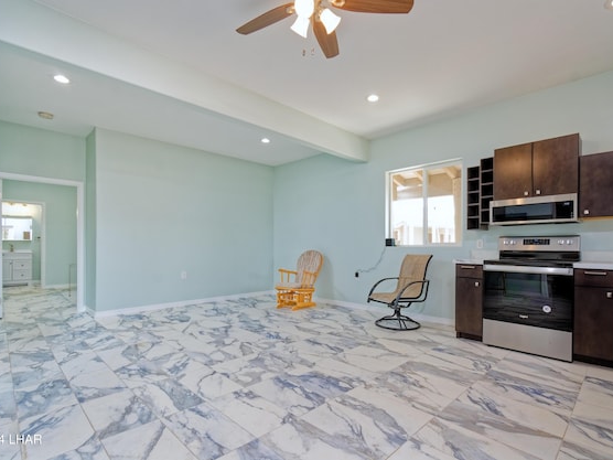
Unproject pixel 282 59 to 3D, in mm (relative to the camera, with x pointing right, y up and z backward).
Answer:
(-216, 1600, -3068)

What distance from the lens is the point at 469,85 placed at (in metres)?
3.43

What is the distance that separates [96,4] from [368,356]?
11.8 feet

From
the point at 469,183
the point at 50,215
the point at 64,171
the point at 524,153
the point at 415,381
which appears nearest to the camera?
the point at 415,381

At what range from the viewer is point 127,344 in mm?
3532

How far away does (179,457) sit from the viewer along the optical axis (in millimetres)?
1693

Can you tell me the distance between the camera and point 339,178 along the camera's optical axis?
18.8ft

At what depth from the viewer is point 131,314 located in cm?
492

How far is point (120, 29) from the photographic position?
2688 millimetres

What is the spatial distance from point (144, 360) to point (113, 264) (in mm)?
2376

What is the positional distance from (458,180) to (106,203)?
197 inches

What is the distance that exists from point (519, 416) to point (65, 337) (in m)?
4.48

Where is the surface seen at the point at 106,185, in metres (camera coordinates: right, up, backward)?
(-2.90, 0.64, -4.86)

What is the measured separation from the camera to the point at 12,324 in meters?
4.42

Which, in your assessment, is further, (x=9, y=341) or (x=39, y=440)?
(x=9, y=341)

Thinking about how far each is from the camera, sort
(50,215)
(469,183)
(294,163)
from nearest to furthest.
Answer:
(469,183), (294,163), (50,215)

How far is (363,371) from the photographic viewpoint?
275cm

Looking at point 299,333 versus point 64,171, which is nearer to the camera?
point 299,333

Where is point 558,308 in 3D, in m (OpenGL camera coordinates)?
(2.36, -0.73, -2.96)

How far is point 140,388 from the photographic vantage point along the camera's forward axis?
8.17 ft

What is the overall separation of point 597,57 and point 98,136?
5957mm

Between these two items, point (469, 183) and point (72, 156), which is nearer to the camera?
point (469, 183)

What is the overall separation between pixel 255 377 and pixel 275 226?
4568mm
